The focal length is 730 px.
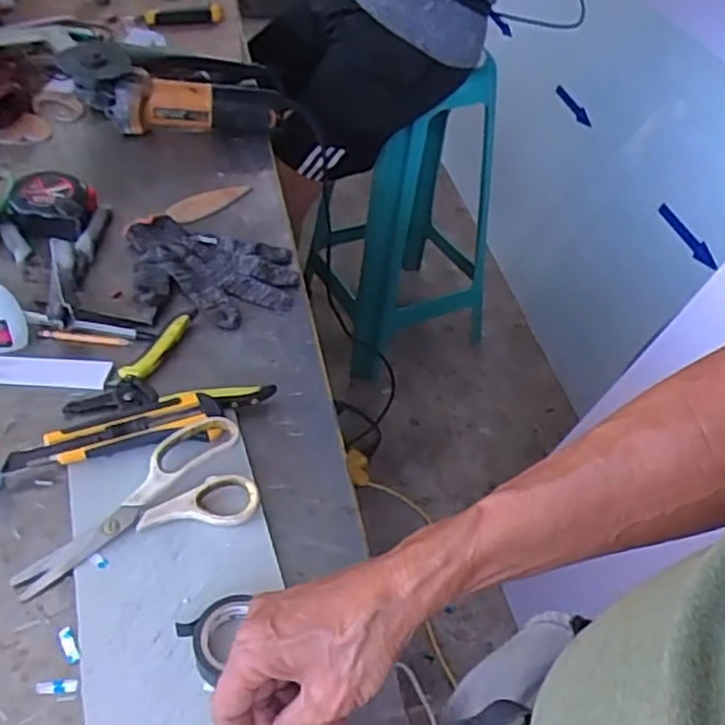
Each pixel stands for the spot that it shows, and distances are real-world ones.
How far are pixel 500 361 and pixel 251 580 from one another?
1.396 m

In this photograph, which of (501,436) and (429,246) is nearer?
(501,436)

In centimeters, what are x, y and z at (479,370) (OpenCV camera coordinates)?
(28.6, 2.0, 178.6)

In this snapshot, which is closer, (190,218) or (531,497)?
(531,497)

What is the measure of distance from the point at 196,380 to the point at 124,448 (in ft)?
0.335

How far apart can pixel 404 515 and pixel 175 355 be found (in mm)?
860

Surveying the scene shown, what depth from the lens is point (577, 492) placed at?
37.1 cm

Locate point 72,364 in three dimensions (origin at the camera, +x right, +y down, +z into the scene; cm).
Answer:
(-26.0, 0.2, 65.1)

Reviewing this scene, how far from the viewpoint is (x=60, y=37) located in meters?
1.083

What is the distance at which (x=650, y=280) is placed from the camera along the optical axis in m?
1.866

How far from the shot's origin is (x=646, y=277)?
6.132ft

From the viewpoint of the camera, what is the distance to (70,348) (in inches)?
26.24

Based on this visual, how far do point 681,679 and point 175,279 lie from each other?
61.7cm

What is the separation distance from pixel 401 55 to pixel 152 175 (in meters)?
0.531

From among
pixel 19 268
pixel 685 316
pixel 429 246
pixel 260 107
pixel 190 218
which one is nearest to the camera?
pixel 19 268

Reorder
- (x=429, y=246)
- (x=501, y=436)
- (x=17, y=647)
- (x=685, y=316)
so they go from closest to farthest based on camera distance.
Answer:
(x=17, y=647) < (x=685, y=316) < (x=501, y=436) < (x=429, y=246)

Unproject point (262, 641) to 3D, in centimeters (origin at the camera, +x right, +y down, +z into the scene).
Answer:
(-5.1, 14.1, 36.8)

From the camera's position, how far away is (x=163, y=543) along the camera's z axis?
0.527 m

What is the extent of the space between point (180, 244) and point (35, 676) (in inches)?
17.95

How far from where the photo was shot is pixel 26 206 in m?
0.770

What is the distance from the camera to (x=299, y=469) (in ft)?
1.959

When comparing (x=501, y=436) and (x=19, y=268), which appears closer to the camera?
(x=19, y=268)

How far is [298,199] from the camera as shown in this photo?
4.622ft
